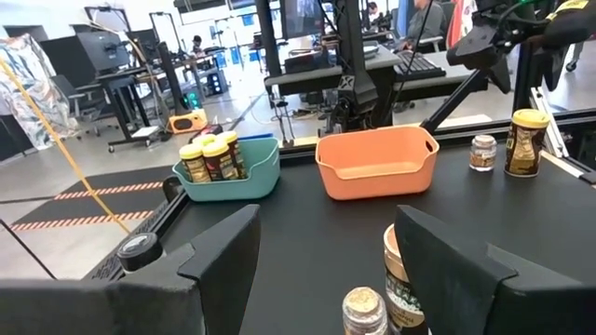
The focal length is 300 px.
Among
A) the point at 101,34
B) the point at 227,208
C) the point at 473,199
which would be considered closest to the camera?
the point at 473,199

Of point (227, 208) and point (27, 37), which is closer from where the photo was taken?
point (227, 208)

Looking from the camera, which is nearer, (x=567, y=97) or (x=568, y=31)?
(x=568, y=31)

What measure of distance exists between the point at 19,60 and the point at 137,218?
139.29 inches

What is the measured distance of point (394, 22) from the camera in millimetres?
3413

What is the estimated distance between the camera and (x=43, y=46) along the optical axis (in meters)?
3.864

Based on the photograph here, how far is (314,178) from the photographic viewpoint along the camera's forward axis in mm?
642

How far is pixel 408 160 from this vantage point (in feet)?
2.025

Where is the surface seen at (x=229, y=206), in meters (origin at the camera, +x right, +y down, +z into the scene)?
(-0.140, 0.070, 0.595)

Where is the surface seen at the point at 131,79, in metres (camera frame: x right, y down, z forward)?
(-2.106, -1.135, 3.739)

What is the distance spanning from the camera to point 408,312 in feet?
0.865

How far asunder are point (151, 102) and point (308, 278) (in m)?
4.718

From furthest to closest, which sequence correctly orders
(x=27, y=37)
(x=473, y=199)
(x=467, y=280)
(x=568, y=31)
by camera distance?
(x=27, y=37), (x=473, y=199), (x=568, y=31), (x=467, y=280)

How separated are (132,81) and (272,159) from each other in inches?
153.88

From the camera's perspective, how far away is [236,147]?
24.51 inches

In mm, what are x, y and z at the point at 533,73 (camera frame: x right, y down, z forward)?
(466, -194, 598)

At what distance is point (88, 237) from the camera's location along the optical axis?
220.3 cm

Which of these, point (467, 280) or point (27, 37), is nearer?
point (467, 280)

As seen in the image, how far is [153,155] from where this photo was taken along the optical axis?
362.8 centimetres

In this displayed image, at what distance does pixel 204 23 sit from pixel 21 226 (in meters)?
3.559

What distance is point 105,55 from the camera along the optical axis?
357.3 cm

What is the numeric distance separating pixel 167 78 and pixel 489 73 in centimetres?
395.2

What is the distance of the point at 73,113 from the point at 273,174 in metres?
5.111
